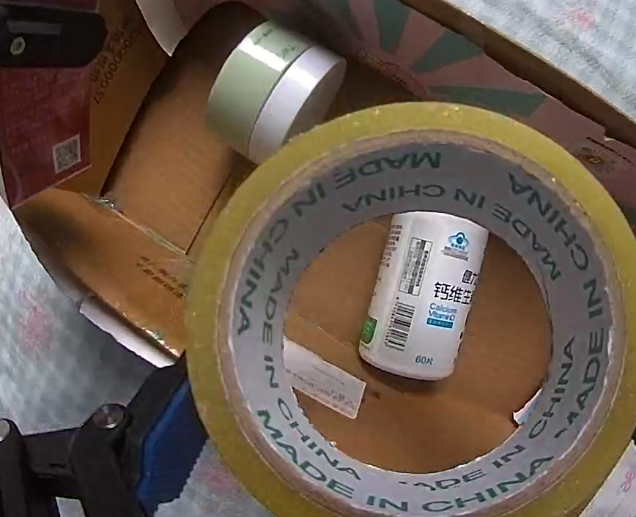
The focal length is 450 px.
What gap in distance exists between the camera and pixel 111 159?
25.8 centimetres

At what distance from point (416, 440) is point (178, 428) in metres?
0.12

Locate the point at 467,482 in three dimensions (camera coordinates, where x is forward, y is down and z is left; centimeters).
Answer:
(8.4, 4.9, -2.9)

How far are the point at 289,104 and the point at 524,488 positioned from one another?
0.17 m

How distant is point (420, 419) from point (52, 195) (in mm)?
220

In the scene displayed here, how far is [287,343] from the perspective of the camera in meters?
0.21

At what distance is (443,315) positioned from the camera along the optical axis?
7.85 inches

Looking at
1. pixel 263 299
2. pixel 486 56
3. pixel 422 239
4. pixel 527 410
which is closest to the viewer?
pixel 263 299

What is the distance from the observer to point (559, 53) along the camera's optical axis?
221mm

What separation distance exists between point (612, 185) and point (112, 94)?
27.6cm

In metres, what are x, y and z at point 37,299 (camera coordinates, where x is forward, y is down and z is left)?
(0.291, 0.038, 0.215)

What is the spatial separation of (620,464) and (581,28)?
0.29 metres

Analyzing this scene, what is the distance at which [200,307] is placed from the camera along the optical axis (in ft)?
0.30

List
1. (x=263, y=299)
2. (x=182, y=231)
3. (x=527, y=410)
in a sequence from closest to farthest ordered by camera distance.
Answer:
(x=263, y=299)
(x=527, y=410)
(x=182, y=231)

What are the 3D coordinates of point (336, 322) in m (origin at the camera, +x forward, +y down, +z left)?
(0.249, 0.036, -0.010)

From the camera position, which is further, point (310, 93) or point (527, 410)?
point (527, 410)

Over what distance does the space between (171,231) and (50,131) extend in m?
0.14

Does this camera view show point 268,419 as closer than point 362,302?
Yes

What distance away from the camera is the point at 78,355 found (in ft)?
0.93

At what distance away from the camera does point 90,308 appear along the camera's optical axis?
18.3cm

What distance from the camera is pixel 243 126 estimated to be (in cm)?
19.9

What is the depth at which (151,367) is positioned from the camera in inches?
10.79

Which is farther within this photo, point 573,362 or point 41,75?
point 41,75
